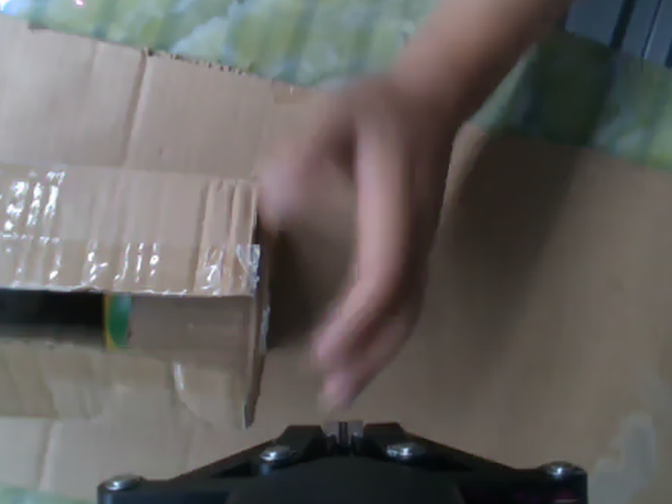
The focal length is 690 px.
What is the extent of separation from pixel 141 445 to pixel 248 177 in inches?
6.84

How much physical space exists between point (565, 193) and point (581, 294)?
0.064m

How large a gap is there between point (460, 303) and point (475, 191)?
0.230ft

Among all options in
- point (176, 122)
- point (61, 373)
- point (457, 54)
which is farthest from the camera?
point (176, 122)

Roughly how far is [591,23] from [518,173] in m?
0.108

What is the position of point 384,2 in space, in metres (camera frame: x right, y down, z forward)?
(0.030, -0.156, 0.429)

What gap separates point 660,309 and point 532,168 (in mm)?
120

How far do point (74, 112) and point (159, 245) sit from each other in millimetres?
183

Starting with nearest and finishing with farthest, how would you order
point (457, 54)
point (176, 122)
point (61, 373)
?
point (61, 373), point (457, 54), point (176, 122)

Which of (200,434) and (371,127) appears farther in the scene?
(200,434)

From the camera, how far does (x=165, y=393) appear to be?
28.1 cm

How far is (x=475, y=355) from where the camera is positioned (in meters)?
0.426

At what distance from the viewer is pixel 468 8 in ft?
1.055

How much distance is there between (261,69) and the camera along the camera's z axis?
425 millimetres

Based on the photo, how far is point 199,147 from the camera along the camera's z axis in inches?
16.46

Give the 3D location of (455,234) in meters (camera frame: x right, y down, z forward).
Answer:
(0.074, -0.011, 0.426)

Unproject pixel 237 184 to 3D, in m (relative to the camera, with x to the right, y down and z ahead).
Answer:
(-0.040, -0.028, 0.284)

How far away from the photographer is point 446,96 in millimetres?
307

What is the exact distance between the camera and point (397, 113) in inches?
11.28

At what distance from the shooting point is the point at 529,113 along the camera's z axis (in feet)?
1.417

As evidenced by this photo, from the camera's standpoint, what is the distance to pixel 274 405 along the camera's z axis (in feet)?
1.384

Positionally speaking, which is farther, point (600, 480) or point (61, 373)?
point (600, 480)
